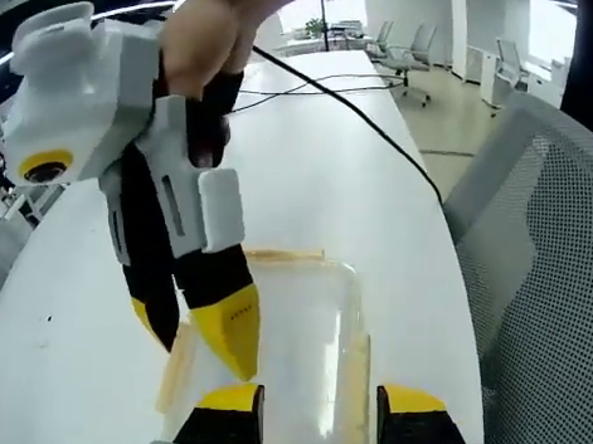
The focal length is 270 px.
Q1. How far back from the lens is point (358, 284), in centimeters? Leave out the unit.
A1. 23.0

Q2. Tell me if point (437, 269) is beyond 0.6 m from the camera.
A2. nope

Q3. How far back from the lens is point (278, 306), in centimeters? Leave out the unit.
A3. 23.0

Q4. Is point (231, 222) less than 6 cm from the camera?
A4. nope

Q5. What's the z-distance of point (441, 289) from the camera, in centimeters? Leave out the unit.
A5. 20.8

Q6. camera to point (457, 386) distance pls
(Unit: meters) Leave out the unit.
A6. 0.143

